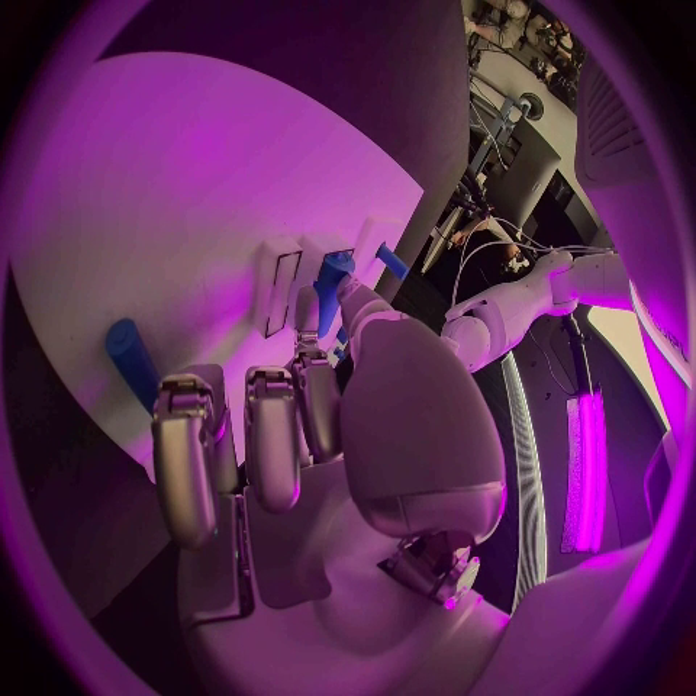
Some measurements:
Operator: If I drew a straight line from pixel (334, 168) to pixel (254, 190), how long would it be in centimeters?
Robot: 5.5 cm
Operator: Is pixel (254, 190) less than 11 cm out from the lens? Return a boolean.
Robot: true
Operator: Could you work out the distance between pixel (456, 155) and pixel (186, 184) in centimeters?
Robot: 47.5 cm
Operator: which of pixel (456, 155) and pixel (255, 151) does the camera see from farther away
Robot: pixel (456, 155)
Operator: Judge whether pixel (334, 168) lies more than 6.1 cm away from the camera. Return a boolean.
Robot: true
Operator: the depth at pixel (186, 184) in centimeters?
Robot: 4.7 cm
Operator: At what distance from the camera does pixel (353, 195) appear in centimeters?
Robot: 13.4 cm
Operator: How far back from the lens is pixel (218, 276) in centimeters?
Robot: 8.3 cm
